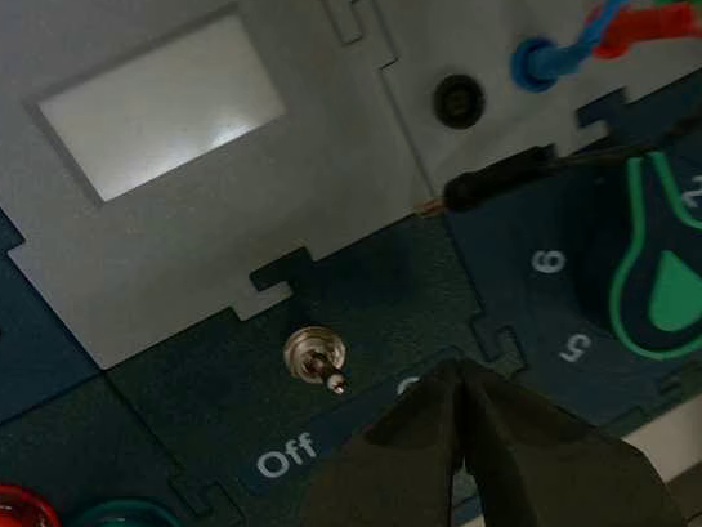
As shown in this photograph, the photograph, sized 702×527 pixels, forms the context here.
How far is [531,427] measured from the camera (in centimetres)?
9.2

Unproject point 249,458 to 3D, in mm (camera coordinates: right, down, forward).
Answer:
(-30, 58, 168)

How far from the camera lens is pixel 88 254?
0.479 feet

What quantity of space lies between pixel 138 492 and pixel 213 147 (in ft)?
0.332

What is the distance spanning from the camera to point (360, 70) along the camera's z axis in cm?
14.0

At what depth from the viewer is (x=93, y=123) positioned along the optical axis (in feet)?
0.452

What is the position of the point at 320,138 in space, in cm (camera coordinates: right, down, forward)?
(-0.7, -3.1, 14.4)

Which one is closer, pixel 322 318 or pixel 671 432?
pixel 322 318

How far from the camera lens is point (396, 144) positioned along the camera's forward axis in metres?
0.147

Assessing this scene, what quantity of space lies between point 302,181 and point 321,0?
4.3 cm

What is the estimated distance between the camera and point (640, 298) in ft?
0.481

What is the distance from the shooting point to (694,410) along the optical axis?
29.6 cm

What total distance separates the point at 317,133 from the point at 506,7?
0.058 m

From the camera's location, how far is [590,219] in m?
0.160

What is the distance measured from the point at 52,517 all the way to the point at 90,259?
0.076m

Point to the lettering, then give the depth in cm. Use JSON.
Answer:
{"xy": [287, 455], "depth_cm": 17.0}

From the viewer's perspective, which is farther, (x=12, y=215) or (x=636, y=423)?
(x=636, y=423)

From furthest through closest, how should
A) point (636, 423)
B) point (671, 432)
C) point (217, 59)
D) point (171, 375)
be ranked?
1. point (671, 432)
2. point (636, 423)
3. point (171, 375)
4. point (217, 59)
